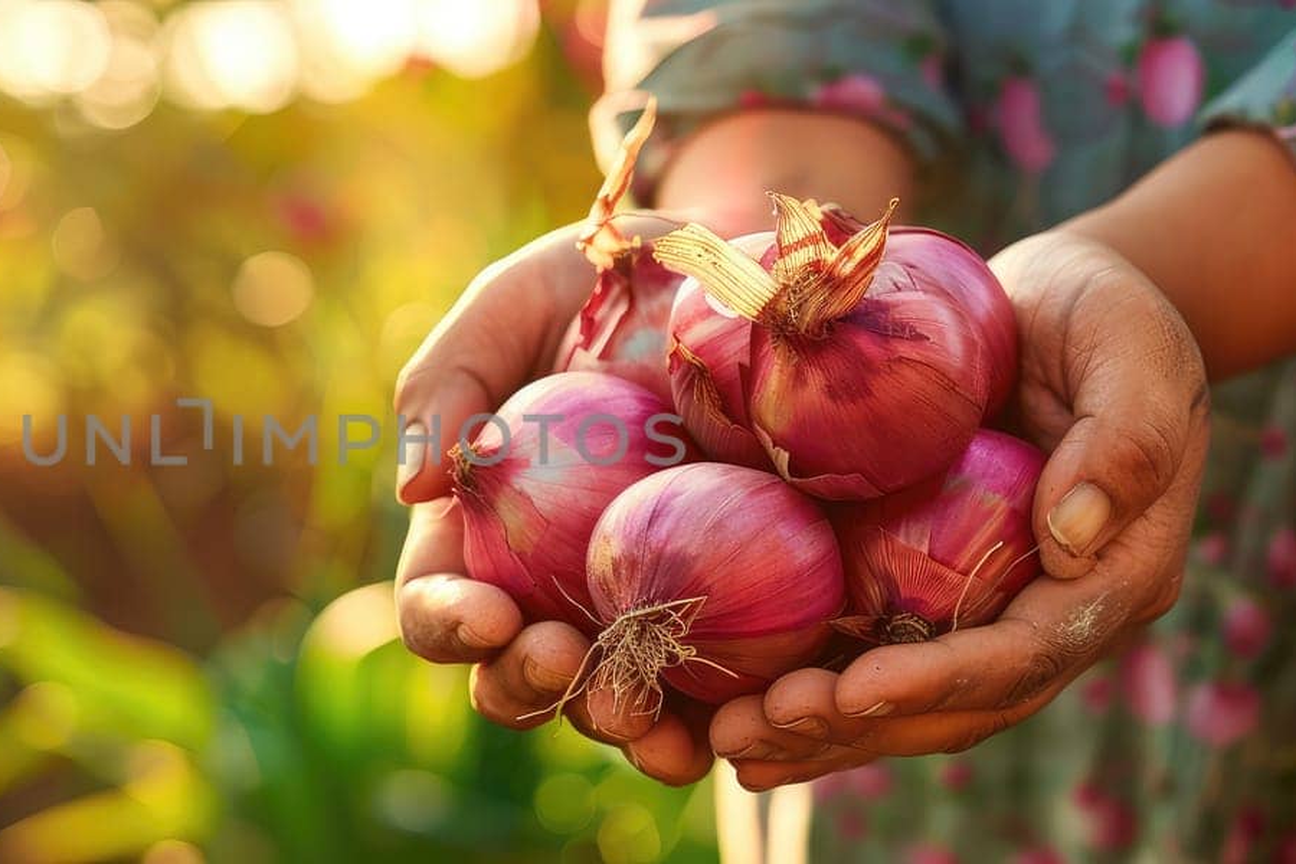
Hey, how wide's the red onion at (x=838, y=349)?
About 2.6 inches
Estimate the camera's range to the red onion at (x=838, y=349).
About 16.5 inches
